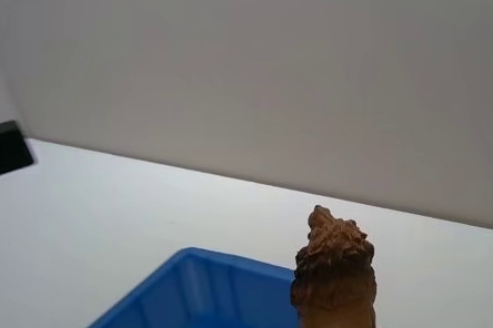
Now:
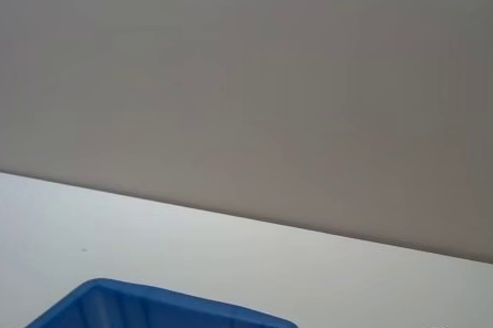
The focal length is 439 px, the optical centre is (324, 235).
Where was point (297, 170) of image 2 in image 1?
[365, 148]
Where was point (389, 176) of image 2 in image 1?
[456, 155]
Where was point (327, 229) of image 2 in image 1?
[393, 206]
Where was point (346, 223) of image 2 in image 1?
[413, 200]
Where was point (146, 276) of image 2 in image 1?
[226, 247]
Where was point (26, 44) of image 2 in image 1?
[119, 35]
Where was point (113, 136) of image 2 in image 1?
[194, 118]
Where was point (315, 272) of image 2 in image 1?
[382, 247]
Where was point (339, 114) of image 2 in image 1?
[408, 94]
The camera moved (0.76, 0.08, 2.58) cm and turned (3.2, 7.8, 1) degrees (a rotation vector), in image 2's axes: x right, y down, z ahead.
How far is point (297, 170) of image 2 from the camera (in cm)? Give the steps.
In image 1: (365, 148)
Lens distortion: small
Corrected for the turn = (365, 148) rotated by (-3.2, -7.8, -1) degrees = (304, 173)
Disparity in x = 304 - 297 = 7 px, too small to triangulate
Estimated depth ~ 53.3 cm
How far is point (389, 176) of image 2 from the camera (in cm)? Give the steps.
In image 1: (456, 155)
Lens distortion: small
Corrected for the turn = (456, 155) rotated by (-3.2, -7.8, -1) degrees = (391, 180)
Disparity in y = 180 - 176 = 4 px, too small to triangulate
Estimated depth ~ 50.3 cm
